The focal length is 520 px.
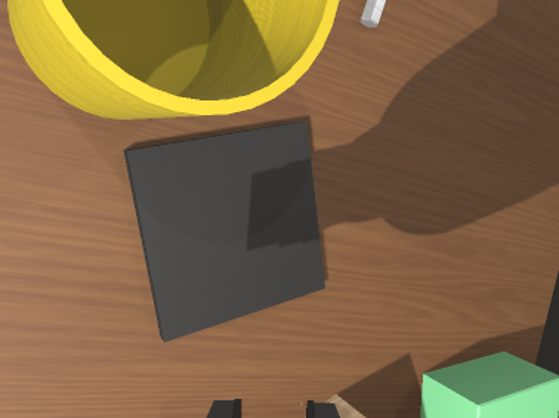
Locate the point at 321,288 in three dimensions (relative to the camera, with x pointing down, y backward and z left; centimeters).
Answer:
(3.4, -22.2, -1.8)

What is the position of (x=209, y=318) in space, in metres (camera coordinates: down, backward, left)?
(0.042, -0.199, 0.027)

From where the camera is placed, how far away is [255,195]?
20.1 cm

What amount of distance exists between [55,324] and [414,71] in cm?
18.2

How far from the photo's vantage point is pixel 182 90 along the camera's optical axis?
0.600 feet

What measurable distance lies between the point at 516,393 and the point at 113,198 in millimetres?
207

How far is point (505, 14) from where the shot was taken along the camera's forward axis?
25.9 centimetres

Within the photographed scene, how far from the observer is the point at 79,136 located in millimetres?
173

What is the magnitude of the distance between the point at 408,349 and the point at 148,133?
167 millimetres

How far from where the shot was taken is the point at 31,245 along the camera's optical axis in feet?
0.561

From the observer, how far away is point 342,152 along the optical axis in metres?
0.224

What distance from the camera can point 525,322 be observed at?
30.2 cm

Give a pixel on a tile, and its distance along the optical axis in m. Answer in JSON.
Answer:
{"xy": [227, 225], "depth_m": 0.197}

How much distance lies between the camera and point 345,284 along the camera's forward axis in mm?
235
